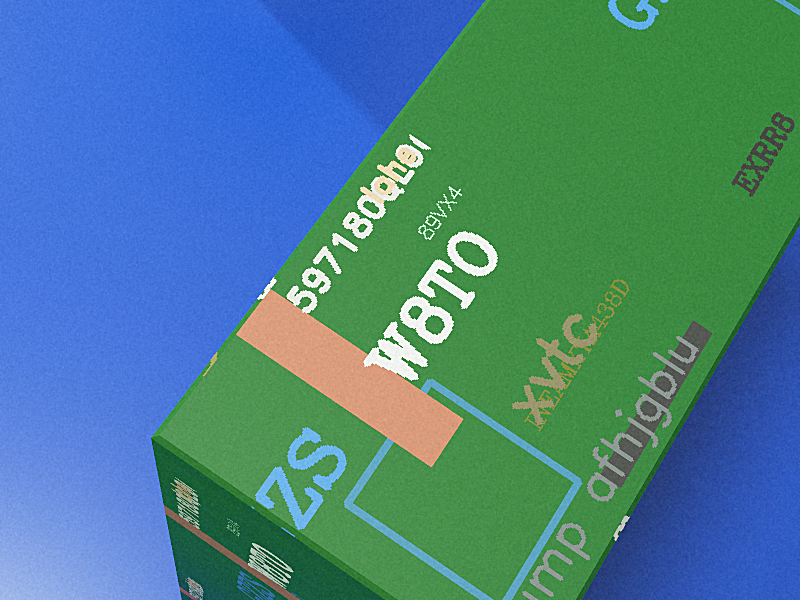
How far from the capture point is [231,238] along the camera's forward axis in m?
0.405

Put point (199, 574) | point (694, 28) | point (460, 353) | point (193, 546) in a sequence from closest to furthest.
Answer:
point (460, 353), point (694, 28), point (193, 546), point (199, 574)

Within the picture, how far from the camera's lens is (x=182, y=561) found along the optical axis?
265mm

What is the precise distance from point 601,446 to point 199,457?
0.180 ft

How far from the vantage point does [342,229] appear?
18.2cm

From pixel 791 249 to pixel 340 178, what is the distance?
0.506ft

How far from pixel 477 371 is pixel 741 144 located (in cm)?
5.7

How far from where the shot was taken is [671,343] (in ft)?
0.600

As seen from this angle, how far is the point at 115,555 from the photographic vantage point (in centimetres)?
36.8

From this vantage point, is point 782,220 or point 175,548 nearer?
point 782,220

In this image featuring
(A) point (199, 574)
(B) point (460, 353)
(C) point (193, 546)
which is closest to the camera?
(B) point (460, 353)

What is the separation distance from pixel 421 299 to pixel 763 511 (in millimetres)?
254

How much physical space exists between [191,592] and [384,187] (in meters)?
0.159

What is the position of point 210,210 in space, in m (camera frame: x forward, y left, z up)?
(0.408, 0.061, 0.029)

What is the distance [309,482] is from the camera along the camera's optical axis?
0.169 meters

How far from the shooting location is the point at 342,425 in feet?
0.565

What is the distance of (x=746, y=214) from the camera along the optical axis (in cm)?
19.2

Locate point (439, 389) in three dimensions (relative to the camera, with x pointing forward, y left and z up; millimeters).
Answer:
(176, -5, -12)

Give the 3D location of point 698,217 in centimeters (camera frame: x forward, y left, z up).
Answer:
(19.0, -4.5, 1.2)

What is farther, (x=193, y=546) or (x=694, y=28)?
(x=193, y=546)

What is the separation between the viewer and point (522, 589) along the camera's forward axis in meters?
0.168

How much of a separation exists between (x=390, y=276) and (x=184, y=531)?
73 mm

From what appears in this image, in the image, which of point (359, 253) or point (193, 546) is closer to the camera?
point (359, 253)
